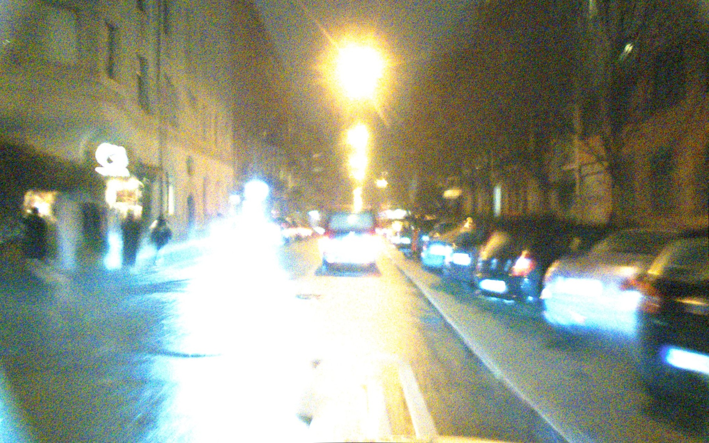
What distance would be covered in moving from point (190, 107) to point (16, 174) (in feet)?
50.0

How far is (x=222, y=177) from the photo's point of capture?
120 feet

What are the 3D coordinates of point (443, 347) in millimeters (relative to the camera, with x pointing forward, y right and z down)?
(7613, 1066, 1582)

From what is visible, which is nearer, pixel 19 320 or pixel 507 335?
pixel 507 335

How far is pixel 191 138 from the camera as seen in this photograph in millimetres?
29391

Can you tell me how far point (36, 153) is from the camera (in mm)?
16610

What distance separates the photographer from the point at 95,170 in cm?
1792

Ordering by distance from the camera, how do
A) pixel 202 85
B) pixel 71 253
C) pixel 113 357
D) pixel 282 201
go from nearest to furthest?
1. pixel 113 357
2. pixel 71 253
3. pixel 202 85
4. pixel 282 201

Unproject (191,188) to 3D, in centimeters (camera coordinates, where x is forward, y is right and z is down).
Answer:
(2932, -833, -140)

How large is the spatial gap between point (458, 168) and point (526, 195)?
9.51 meters

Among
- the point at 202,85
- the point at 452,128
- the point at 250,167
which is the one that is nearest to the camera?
the point at 202,85

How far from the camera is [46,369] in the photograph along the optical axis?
250 inches

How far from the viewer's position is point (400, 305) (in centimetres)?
1148

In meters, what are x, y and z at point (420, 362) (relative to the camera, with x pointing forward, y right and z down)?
(6.97, 0.70, 1.61)

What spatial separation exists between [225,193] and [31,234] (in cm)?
1974

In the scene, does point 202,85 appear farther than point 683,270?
Yes

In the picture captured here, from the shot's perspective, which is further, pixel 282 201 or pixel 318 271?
pixel 282 201

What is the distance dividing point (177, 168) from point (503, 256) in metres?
20.9

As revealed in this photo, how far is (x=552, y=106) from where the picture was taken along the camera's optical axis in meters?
18.3

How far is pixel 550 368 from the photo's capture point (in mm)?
6527

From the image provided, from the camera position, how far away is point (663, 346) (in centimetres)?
441

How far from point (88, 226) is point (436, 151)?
2759 cm

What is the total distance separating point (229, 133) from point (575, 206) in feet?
71.5
